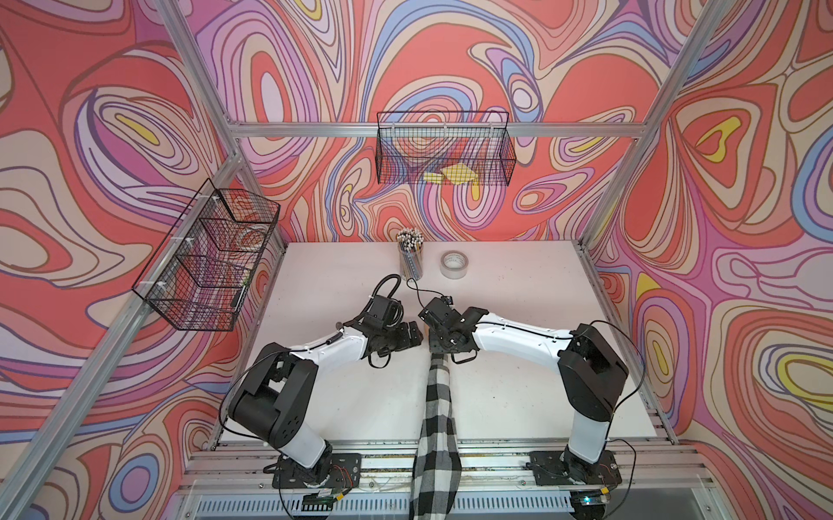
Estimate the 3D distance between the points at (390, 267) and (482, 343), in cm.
56.2
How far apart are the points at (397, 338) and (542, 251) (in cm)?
71.6
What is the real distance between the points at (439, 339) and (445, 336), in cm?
7.7
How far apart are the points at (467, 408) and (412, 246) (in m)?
0.487
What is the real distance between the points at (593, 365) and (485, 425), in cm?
40.5
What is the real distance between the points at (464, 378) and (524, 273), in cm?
45.8
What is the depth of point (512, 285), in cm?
112.9
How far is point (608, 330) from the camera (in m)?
0.999
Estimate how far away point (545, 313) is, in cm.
103.5
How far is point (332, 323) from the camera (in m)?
0.664
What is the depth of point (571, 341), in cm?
50.7
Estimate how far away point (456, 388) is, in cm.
87.8
